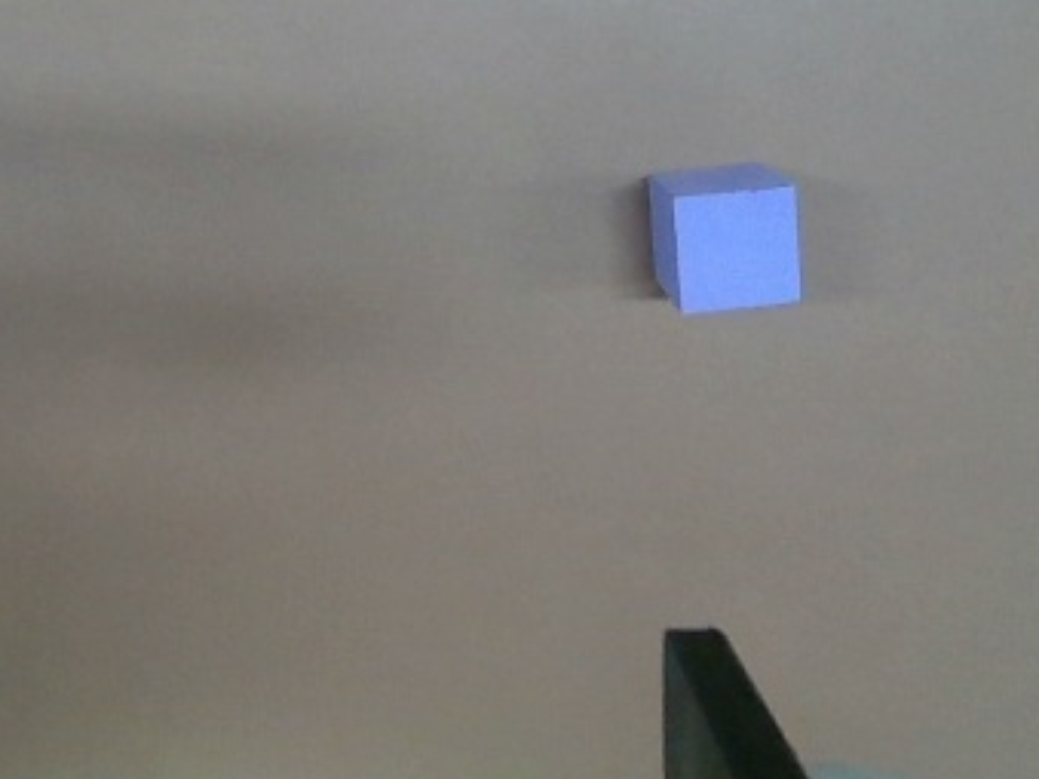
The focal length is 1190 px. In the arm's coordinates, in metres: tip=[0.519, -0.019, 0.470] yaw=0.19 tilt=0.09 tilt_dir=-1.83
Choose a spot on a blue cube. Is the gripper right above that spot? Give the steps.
Blue cube: pixel (718, 219)
Going straight down, the gripper lands at: (401, 154)
Gap right in the picture ≈ 0.155 m
Gap up in the picture ≈ -0.025 m
Picture right, in the arm's axes = (cos(yaw), sin(yaw)) = (cos(0.19), sin(0.19)) = (0.982, 0.189)
Picture up, in the arm's axes = (-sin(yaw), cos(yaw)) = (-0.189, 0.982)
Move = gap right × picture right + gap up × picture up = 0.155 × (0.982, 0.189) + (-0.025) × (-0.189, 0.982) = (0.157, 0.005) m
Target = tip + move = (0.519, -0.019) + (0.157, 0.005) = (0.676, -0.014) m
Distance to move = √(0.157² + 0.005²) = 0.157 m
Lined up (within 0.02 m)? 0.157 ≥ 0.02, so no
